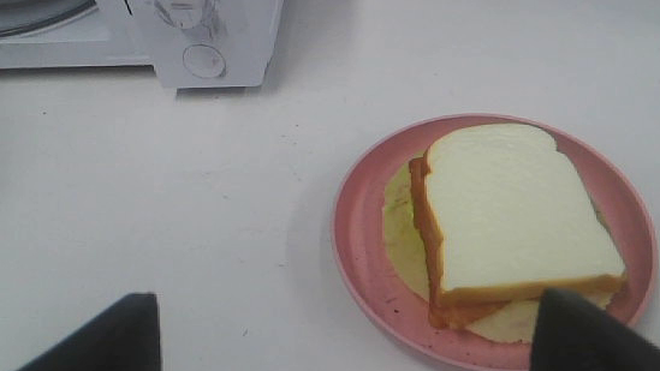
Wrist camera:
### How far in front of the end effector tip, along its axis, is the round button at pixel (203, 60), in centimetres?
about 41.3 cm

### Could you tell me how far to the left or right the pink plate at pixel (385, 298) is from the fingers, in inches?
1.2 in right

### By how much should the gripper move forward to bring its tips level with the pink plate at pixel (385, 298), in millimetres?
about 241 mm

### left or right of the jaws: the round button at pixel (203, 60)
left

